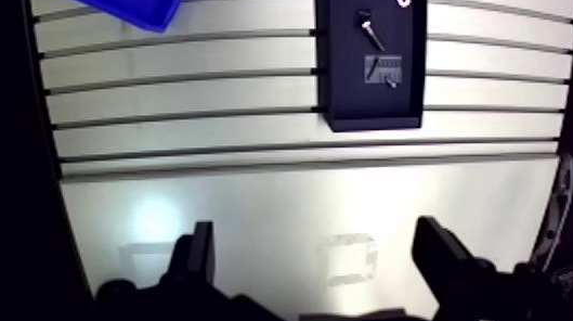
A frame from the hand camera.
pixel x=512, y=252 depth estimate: 68 centimeters
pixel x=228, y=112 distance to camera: 53 centimeters
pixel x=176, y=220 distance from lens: 57 centimeters
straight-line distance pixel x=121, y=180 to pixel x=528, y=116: 62 centimeters
